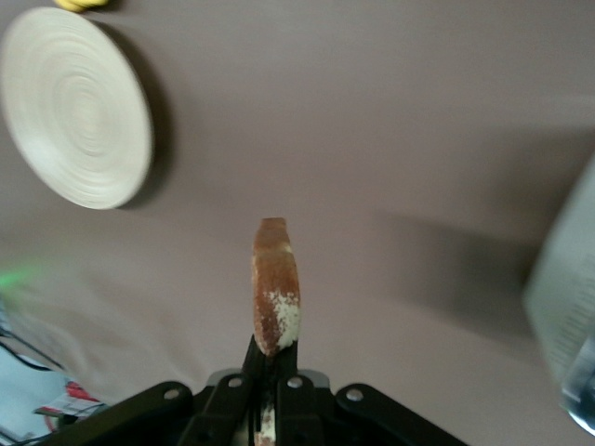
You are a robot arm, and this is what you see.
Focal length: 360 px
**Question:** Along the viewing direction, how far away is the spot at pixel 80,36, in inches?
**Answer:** The camera is 19.9 in from the spot at pixel 80,36.

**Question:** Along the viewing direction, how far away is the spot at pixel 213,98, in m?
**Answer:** Around 0.508 m.

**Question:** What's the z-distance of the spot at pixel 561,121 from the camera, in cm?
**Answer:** Maybe 37.8 cm.

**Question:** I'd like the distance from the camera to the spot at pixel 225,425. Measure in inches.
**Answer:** About 3.5 in from the camera.

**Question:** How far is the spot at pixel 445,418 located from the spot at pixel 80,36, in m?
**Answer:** It comes to 0.788 m.

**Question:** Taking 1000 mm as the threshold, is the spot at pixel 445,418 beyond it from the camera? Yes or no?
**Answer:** No

